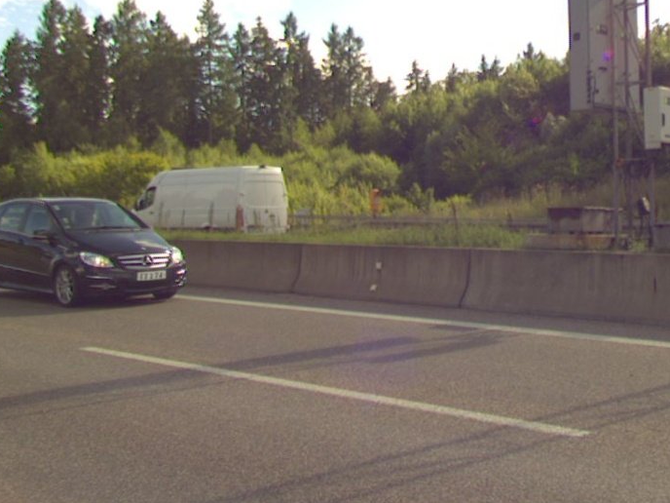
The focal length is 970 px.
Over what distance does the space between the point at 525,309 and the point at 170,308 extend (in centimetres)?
523

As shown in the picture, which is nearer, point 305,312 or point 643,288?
point 643,288

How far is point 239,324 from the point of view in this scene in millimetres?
12278

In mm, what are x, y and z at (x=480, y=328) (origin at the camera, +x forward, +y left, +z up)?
(11194, -1703, -864)

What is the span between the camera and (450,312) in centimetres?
1287

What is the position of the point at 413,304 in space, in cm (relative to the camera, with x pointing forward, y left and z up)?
(1359, -113, -72)

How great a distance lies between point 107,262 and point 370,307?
15.0 ft

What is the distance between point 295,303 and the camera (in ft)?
47.8

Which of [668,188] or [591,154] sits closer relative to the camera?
[668,188]

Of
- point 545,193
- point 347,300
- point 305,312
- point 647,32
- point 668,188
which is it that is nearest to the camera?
point 647,32

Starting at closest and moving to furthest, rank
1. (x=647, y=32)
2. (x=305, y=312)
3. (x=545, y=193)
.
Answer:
(x=647, y=32), (x=305, y=312), (x=545, y=193)

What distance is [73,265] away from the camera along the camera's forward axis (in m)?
15.5

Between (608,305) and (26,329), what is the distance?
706cm

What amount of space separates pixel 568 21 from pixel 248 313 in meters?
5.70

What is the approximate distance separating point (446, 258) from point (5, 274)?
7008mm

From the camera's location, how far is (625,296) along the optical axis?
446 inches

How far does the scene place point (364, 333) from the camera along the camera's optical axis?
438 inches

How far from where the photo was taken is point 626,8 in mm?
12498

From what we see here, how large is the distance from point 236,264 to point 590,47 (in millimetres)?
7400

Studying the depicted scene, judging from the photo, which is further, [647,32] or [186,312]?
[186,312]

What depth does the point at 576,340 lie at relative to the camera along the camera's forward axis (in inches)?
402

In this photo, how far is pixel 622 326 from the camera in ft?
36.0

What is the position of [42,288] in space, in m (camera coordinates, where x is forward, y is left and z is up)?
(15.31, 4.34, -0.51)
